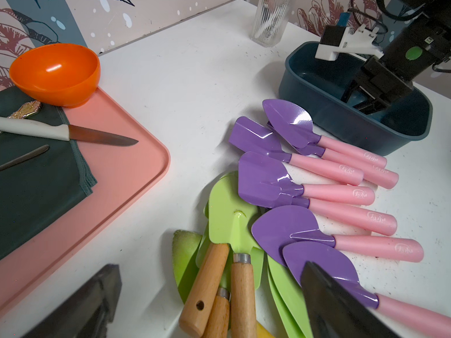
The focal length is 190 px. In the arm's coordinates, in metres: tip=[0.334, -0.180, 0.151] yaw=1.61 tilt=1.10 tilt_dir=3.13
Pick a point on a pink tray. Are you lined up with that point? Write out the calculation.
Pink tray: at (127, 169)
Going straight down, the gripper lands at: (200, 289)
Error right in the picture ≈ -0.104 m
Error up in the picture ≈ 0.135 m
Picture right, in the arm's axes = (cos(yaw), sin(yaw)) = (cos(1.61), sin(1.61)) = (-0.039, 0.999)
Picture up, in the arm's axes = (-sin(yaw), cos(yaw)) = (-0.999, -0.039)
Move = error right * picture right + error up * picture up = -0.104 * (-0.039, 0.999) + 0.135 * (-0.999, -0.039) = (-0.131, -0.109) m
Target = tip + move = (0.334, -0.180) + (-0.131, -0.109) = (0.203, -0.289) m
Length of the move = sqrt((-0.131)^2 + (-0.109)^2) = 0.170 m
Lined up (within 0.02 m)? 0.170 >= 0.02, so no
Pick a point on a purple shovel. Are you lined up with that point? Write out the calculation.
Purple shovel: at (267, 188)
Going straight down, the gripper lands at: (200, 289)
Error right in the picture ≈ 0.086 m
Error up in the picture ≈ 0.107 m
Picture right, in the arm's axes = (cos(yaw), sin(yaw)) = (cos(1.61), sin(1.61)) = (-0.039, 0.999)
Picture up, in the arm's axes = (-sin(yaw), cos(yaw)) = (-0.999, -0.039)
Move = error right * picture right + error up * picture up = 0.086 * (-0.039, 0.999) + 0.107 * (-0.999, -0.039) = (-0.110, 0.082) m
Target = tip + move = (0.334, -0.180) + (-0.110, 0.082) = (0.224, -0.098) m
Length of the move = sqrt((-0.110)^2 + 0.082^2) = 0.137 m
Lined up (within 0.02 m)? 0.137 >= 0.02, so no
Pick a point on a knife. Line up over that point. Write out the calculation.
Knife: at (23, 127)
Going straight down, the gripper lands at: (200, 289)
Error right in the picture ≈ -0.246 m
Error up in the picture ≈ 0.177 m
Picture right, in the arm's axes = (cos(yaw), sin(yaw)) = (cos(1.61), sin(1.61)) = (-0.039, 0.999)
Picture up, in the arm's axes = (-sin(yaw), cos(yaw)) = (-0.999, -0.039)
Move = error right * picture right + error up * picture up = -0.246 * (-0.039, 0.999) + 0.177 * (-0.999, -0.039) = (-0.167, -0.253) m
Target = tip + move = (0.334, -0.180) + (-0.167, -0.253) = (0.167, -0.433) m
Length of the move = sqrt((-0.167)^2 + (-0.253)^2) = 0.303 m
Lined up before moving (within 0.02 m)? 0.303 >= 0.02, so no
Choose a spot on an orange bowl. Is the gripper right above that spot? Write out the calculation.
Orange bowl: at (56, 73)
Going straight down, the gripper lands at: (200, 289)
Error right in the picture ≈ -0.239 m
Error up in the picture ≈ 0.276 m
Picture right, in the arm's axes = (cos(yaw), sin(yaw)) = (cos(1.61), sin(1.61)) = (-0.039, 0.999)
Picture up, in the arm's axes = (-sin(yaw), cos(yaw)) = (-0.999, -0.039)
Move = error right * picture right + error up * picture up = -0.239 * (-0.039, 0.999) + 0.276 * (-0.999, -0.039) = (-0.266, -0.250) m
Target = tip + move = (0.334, -0.180) + (-0.266, -0.250) = (0.068, -0.430) m
Length of the move = sqrt((-0.266)^2 + (-0.250)^2) = 0.365 m
Lined up (within 0.02 m)? 0.365 >= 0.02, so no
